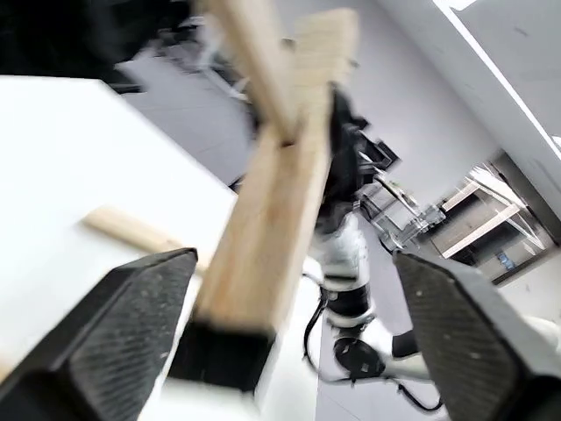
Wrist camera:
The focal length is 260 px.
Prompt: Estimate the camera's range to the surface at column 396, row 380. I need it in m.
Response: About 0.367m.

Prompt: please estimate depth for the surface at column 237, row 253
I need it in m.
Response: 0.100m from the camera.

Prompt: Which one is less deep in the scene, the surface at column 135, row 388 or the surface at column 315, row 174?
Response: The surface at column 135, row 388 is nearer the lens.

